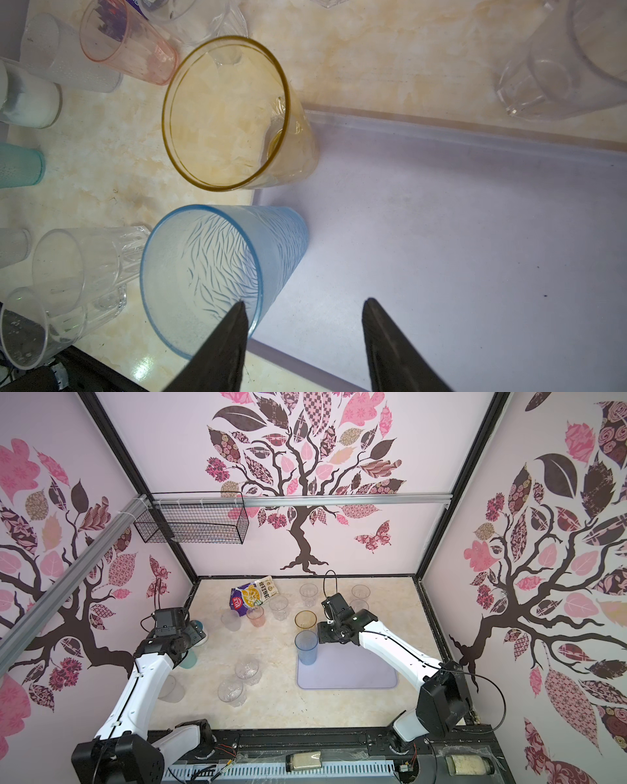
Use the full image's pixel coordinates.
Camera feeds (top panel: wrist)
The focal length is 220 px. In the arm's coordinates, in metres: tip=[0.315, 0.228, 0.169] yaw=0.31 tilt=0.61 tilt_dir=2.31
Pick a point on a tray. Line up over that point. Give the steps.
Tray: pixel (441, 237)
Where the gripper would land: (341, 247)
Gap right in the image: about 0.098 m
Gap up in the image: about 0.013 m
Image right, in the arm's axes = (cos(yaw), sin(yaw)) = (cos(0.31), sin(0.31)) = (0.952, 0.305)
Image up, in the arm's axes = (-sin(yaw), cos(yaw)) = (-0.305, 0.952)
Move = gap right * image right + gap up * image up = 0.098 * (0.952, 0.305) + 0.013 * (-0.305, 0.952) = (0.089, 0.042) m
New position = tip + move = (0.315, 0.228) + (0.089, 0.042) = (0.404, 0.270) m
Length of the move = sqrt(0.089^2 + 0.042^2) = 0.098 m
Lined up to begin with (within 0.02 m)? 0.098 >= 0.02, so no
